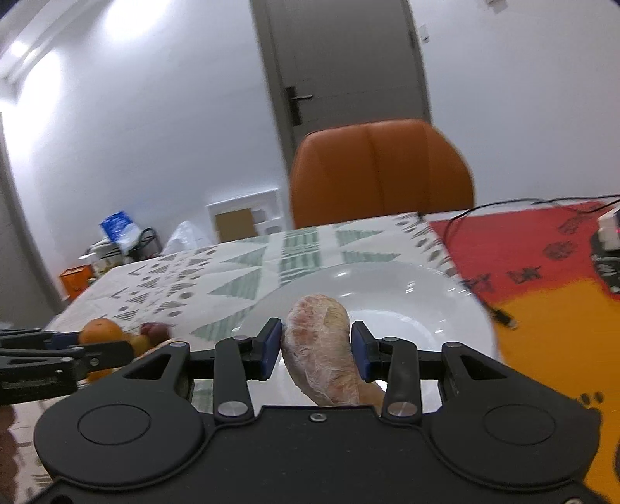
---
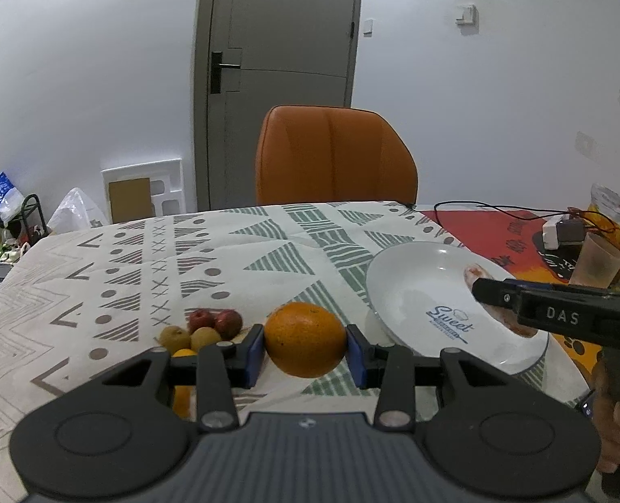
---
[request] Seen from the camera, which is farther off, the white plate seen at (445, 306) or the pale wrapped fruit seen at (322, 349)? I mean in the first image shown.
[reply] The white plate.
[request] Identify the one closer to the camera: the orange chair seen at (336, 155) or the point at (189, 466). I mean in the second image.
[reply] The point at (189, 466).
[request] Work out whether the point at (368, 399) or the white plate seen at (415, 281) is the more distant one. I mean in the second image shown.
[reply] The white plate seen at (415, 281).
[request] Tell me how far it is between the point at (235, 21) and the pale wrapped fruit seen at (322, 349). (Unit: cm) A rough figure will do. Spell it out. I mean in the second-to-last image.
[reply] One hundred eighty-six centimetres.
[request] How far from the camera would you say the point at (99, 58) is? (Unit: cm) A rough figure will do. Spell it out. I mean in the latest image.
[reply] One hundred two centimetres.
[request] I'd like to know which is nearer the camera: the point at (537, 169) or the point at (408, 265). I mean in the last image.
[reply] The point at (408, 265).
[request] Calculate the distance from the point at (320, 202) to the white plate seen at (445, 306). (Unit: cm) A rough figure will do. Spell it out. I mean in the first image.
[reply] Forty-nine centimetres.
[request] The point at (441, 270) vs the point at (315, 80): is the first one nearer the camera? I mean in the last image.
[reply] Yep.
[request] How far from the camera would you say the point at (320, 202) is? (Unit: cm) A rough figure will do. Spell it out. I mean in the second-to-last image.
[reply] Sixty-eight centimetres.
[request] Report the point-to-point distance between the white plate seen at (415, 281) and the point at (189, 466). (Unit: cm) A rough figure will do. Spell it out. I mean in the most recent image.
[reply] Thirty-three centimetres.
